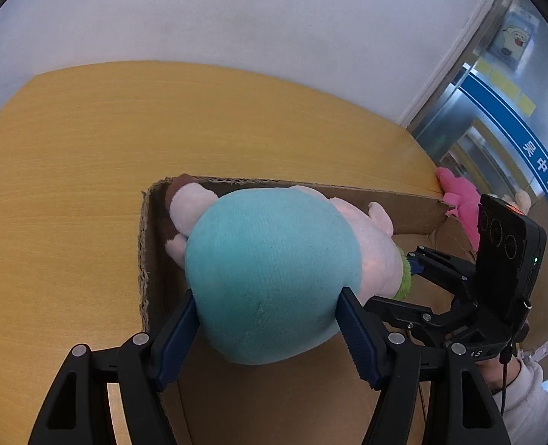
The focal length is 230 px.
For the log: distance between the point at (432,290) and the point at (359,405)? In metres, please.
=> 0.218 meters
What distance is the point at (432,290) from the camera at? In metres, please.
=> 0.292 meters
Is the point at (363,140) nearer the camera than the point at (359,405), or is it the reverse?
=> the point at (359,405)
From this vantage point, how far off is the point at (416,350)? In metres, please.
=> 0.063 meters
